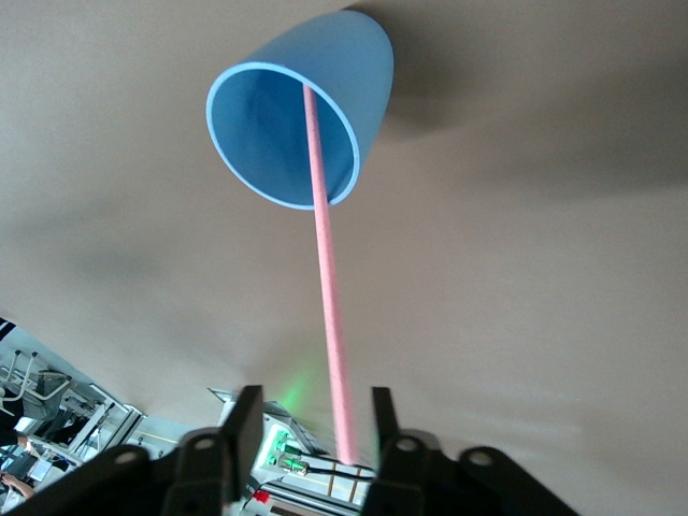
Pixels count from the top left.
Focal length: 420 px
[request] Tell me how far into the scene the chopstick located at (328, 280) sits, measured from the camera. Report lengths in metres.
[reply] about 0.150 meters
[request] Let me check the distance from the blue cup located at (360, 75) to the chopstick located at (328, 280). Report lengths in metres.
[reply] about 0.103 meters
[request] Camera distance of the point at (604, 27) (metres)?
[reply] about 0.206 meters
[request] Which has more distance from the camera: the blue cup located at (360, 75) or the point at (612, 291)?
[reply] the point at (612, 291)
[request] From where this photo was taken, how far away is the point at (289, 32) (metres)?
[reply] about 0.200 meters
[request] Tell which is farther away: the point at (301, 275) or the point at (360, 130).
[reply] the point at (301, 275)
